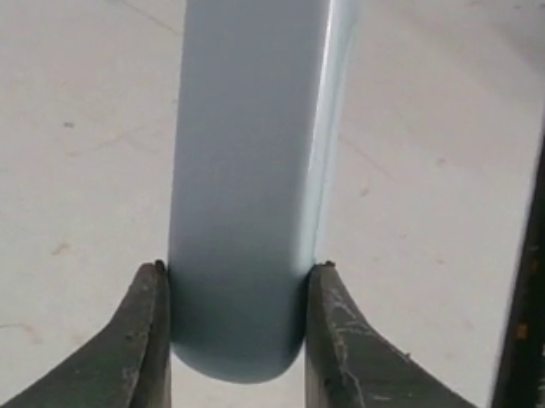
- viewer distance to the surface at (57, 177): 305 mm
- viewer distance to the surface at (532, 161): 472 mm
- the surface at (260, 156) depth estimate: 121 mm
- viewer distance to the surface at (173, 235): 127 mm
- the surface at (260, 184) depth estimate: 122 mm
